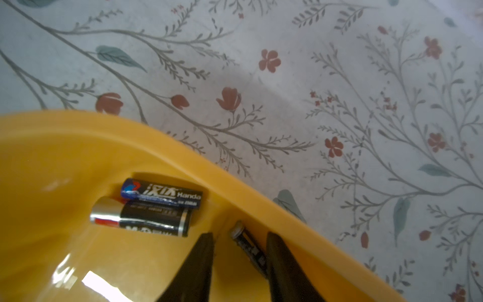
* **gripper move toward the black battery near (249, 250) (m; use signs: + is left and down and forward):** [-0.006, 0.007, 0.001]
